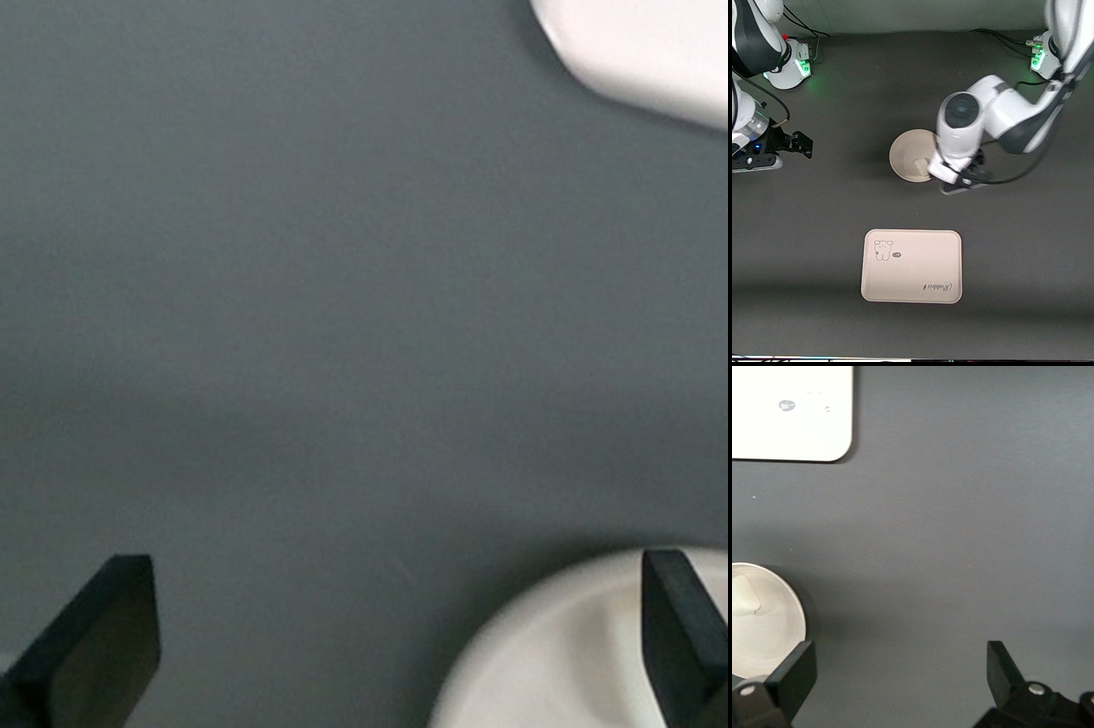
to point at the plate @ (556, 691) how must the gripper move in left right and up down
Right: 2.1 in; down: 4.9 in.
